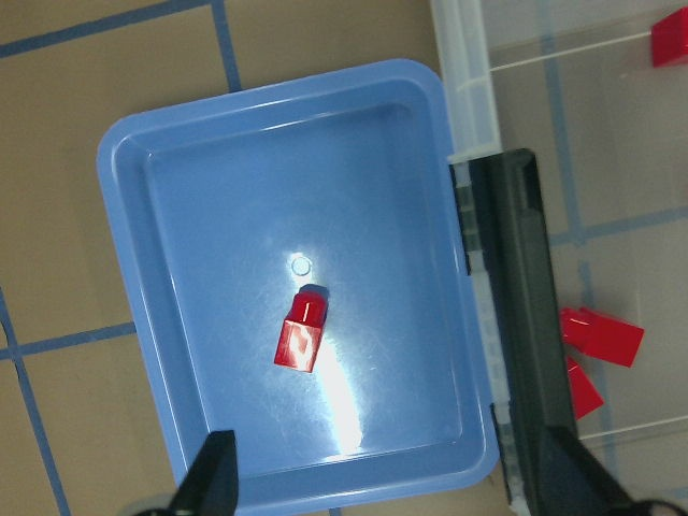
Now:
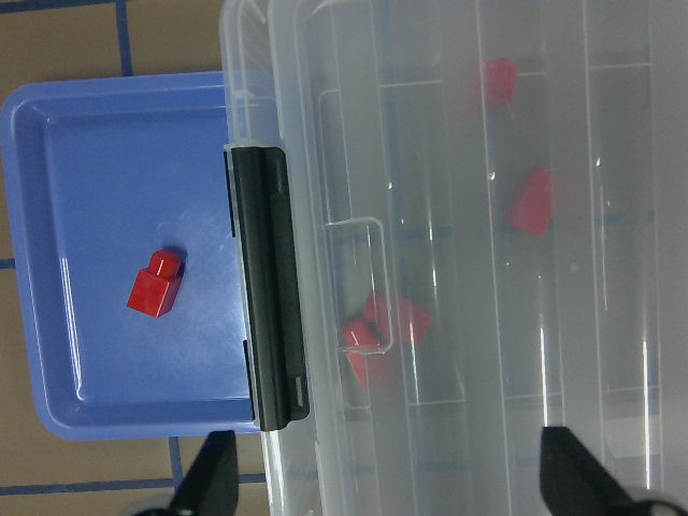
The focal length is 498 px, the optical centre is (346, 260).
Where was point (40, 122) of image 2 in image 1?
[140, 160]
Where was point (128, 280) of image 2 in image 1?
[263, 330]
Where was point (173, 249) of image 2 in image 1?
[315, 289]
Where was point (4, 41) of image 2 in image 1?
[85, 71]
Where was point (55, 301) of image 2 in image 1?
[183, 366]
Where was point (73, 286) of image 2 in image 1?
[200, 346]
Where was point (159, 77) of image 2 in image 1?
[280, 87]
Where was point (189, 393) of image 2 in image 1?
[348, 452]
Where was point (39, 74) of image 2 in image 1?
[131, 104]
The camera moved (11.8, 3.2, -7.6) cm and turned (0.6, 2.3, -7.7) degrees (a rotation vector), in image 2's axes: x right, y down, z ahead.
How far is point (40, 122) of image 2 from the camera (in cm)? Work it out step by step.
In image 1: (140, 160)
Lens distortion: small
Corrected for the turn = (140, 160) rotated by (-0.6, -2.3, 7.7) degrees = (132, 135)
Parallax in x = 132 - 40 = 92 px
Pixels from centre = 132 - 346 = -214 px
Depth = (focal length · move right - pixels from centre · move ahead) / parallax = (498 · 11.8 - (-214) · (-7.6)) / 92 = (5876.4 - 1626.4) / 92 = 4250 / 92 = 46.2 cm
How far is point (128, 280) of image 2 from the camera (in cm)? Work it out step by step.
In image 1: (263, 330)
Lens distortion: small
Corrected for the turn = (263, 330) rotated by (-0.6, -2.3, 7.7) degrees = (233, 323)
Parallax in x = 233 - 128 = 105 px
Pixels from centre = 233 - 346 = -113 px
Depth = (focal length · move right - pixels from centre · move ahead) / parallax = (498 · 11.8 - (-113) · (-7.6)) / 105 = (5876.4 - 858.8) / 105 = 5017.6 / 105 = 47.8 cm
